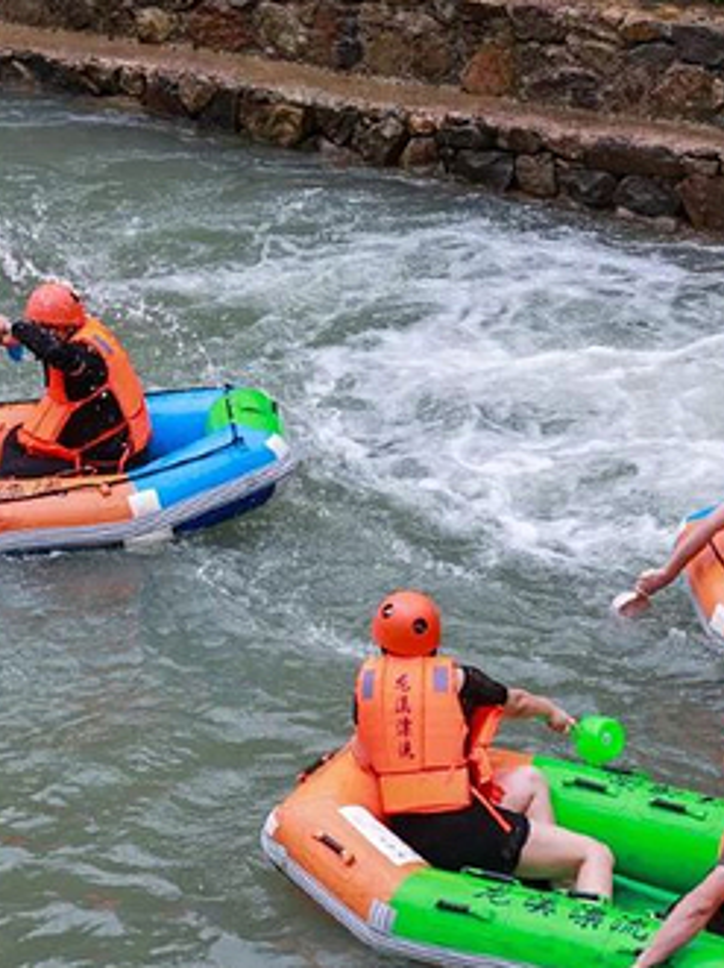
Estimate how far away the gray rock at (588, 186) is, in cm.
1422.7
